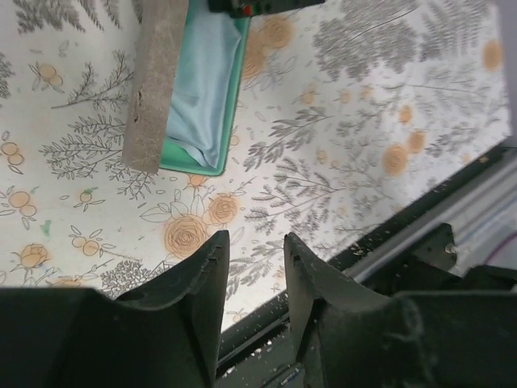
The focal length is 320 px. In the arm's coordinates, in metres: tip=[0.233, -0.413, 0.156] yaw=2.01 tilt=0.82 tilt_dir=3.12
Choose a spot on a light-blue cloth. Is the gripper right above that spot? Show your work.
Light-blue cloth: at (211, 40)
Spot straight below the gripper: (185, 196)
Error right in the image ≈ 0.021 m
Error up in the image ≈ 0.132 m
Image right, in the arm's axes = (cos(yaw), sin(yaw)) = (cos(2.01), sin(2.01)) = (-0.425, 0.905)
Image up, in the arm's axes = (-sin(yaw), cos(yaw)) = (-0.905, -0.425)
Move = error right × image right + error up × image up = 0.021 × (-0.425, 0.905) + 0.132 × (-0.905, -0.425) = (-0.128, -0.037) m
Goal = tip + move = (0.233, -0.413) + (-0.128, -0.037) = (0.105, -0.450) m
Distance to move = √((-0.128)² + (-0.037)²) = 0.133 m
Lined up (within 0.02 m)? 0.133 ≥ 0.02, so no
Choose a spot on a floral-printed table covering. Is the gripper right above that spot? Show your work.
Floral-printed table covering: at (370, 99)
Spot straight below the gripper: (185, 196)
Error right in the image ≈ 0.207 m
Error up in the image ≈ 0.099 m
Image right, in the arm's axes = (cos(yaw), sin(yaw)) = (cos(2.01), sin(2.01)) = (-0.425, 0.905)
Image up, in the arm's axes = (-sin(yaw), cos(yaw)) = (-0.905, -0.425)
Move = error right × image right + error up × image up = 0.207 × (-0.425, 0.905) + 0.099 × (-0.905, -0.425) = (-0.178, 0.145) m
Goal = tip + move = (0.233, -0.413) + (-0.178, 0.145) = (0.055, -0.268) m
Distance to move = √((-0.178)² + 0.145²) = 0.230 m
Lined up (within 0.02 m)? 0.230 ≥ 0.02, so no
